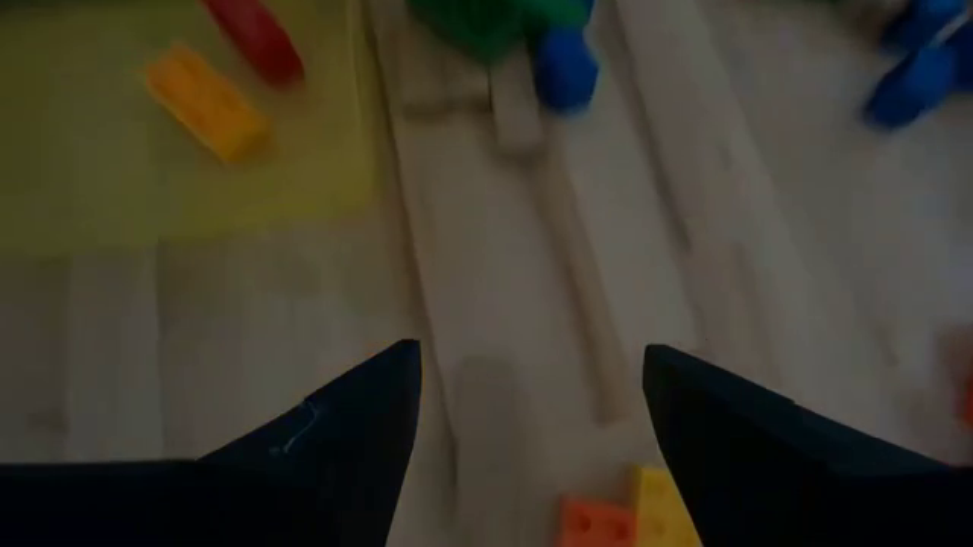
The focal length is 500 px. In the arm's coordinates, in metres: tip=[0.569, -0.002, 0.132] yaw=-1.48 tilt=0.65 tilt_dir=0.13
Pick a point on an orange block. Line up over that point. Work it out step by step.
Orange block: at (193, 91)
Spot straight below the gripper: (523, 396)
Offset right in the image ≈ -0.177 m
Offset up in the image ≈ 0.161 m
Image right, in the arm's axes = (cos(yaw), sin(yaw)) = (cos(-1.48), sin(-1.48)) = (0.091, -0.996)
Image up, in the arm's axes = (-sin(yaw), cos(yaw)) = (0.996, 0.091)
Move = offset right * image right + offset up * image up = -0.177 * (0.091, -0.996) + 0.161 * (0.996, 0.091) = (0.144, 0.191) m
New position = tip + move = (0.569, -0.002) + (0.144, 0.191) = (0.713, 0.189) m
Length of the move = sqrt(0.144^2 + 0.191^2) = 0.239 m
Already lined up (within 0.02 m)? 0.239 >= 0.02, so no
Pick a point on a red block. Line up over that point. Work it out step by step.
Red block: at (268, 43)
Spot straight below the gripper: (523, 396)
Offset right in the image ≈ -0.139 m
Offset up in the image ≈ 0.190 m
Image right, in the arm's axes = (cos(yaw), sin(yaw)) = (cos(-1.48), sin(-1.48)) = (0.091, -0.996)
Image up, in the arm's axes = (-sin(yaw), cos(yaw)) = (0.996, 0.091)
Move = offset right * image right + offset up * image up = -0.139 * (0.091, -0.996) + 0.190 * (0.996, 0.091) = (0.177, 0.156) m
New position = tip + move = (0.569, -0.002) + (0.177, 0.156) = (0.746, 0.154) m
Length of the move = sqrt(0.177^2 + 0.156^2) = 0.236 m
Already lined up (within 0.02 m)? 0.236 >= 0.02, so no
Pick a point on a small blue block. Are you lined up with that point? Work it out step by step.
Small blue block: at (914, 88)
Spot straight below the gripper: (523, 396)
Offset right in the image ≈ 0.213 m
Offset up in the image ≈ 0.160 m
Image right, in the arm's axes = (cos(yaw), sin(yaw)) = (cos(-1.48), sin(-1.48)) = (0.091, -0.996)
Image up, in the arm's axes = (-sin(yaw), cos(yaw)) = (0.996, 0.091)
Move = offset right * image right + offset up * image up = 0.213 * (0.091, -0.996) + 0.160 * (0.996, 0.091) = (0.179, -0.198) m
New position = tip + move = (0.569, -0.002) + (0.179, -0.198) = (0.748, -0.200) m
Length of the move = sqrt(0.179^2 + (-0.198)^2) = 0.267 m
Lined up (within 0.02 m)? 0.267 >= 0.02, so no
